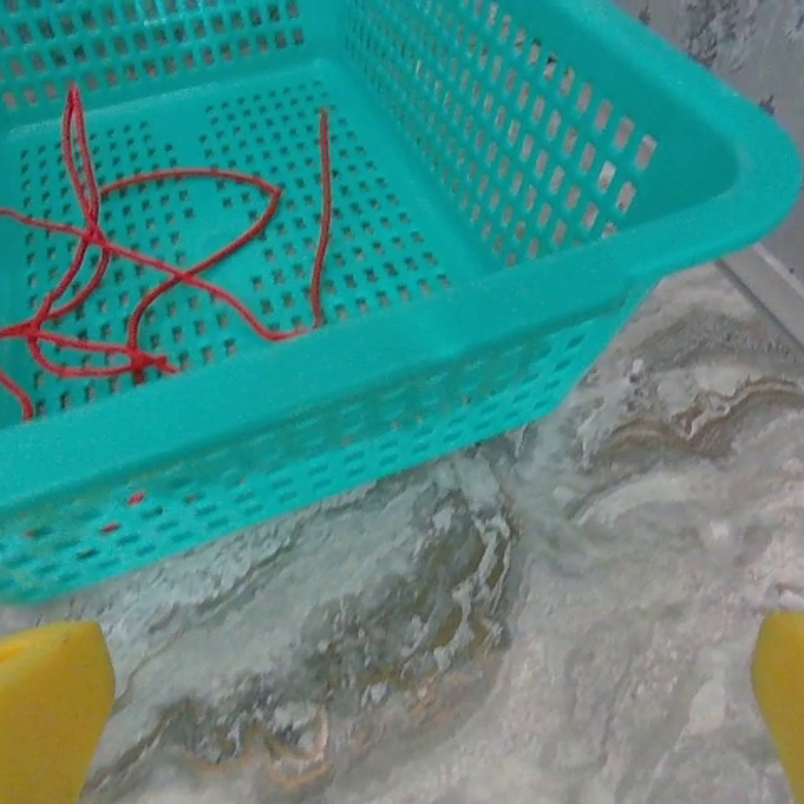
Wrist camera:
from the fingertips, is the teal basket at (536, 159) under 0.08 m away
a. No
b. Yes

a

